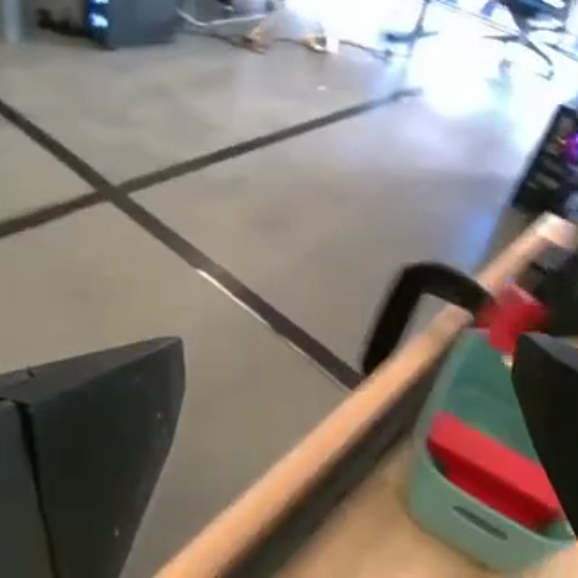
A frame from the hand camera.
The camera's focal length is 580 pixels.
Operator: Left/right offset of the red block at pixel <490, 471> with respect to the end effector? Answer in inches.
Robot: Looks like 4.4 in to the right.
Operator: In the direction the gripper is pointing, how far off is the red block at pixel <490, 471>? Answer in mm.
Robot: Approximately 201 mm.
